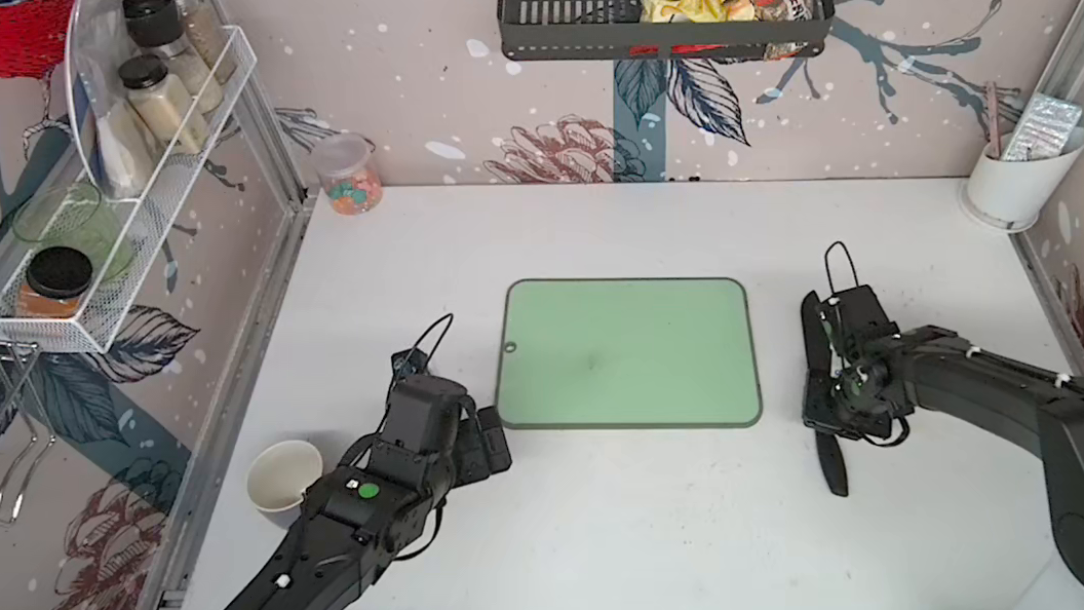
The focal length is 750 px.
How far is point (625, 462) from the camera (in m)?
0.916
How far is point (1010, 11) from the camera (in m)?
1.063
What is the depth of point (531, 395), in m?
0.978
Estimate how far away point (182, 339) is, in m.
0.978
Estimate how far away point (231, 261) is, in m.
1.174
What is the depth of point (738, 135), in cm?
122.6
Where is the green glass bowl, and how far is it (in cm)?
(70, 216), 71.6 cm
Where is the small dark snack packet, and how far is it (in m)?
(797, 2), 0.870 m
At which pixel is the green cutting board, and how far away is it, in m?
(575, 351), 1.010 m
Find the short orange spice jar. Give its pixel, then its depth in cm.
(55, 279), 60.0 cm
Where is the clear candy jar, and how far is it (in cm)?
(351, 181), 118.9 cm
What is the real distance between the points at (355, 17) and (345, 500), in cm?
71.2
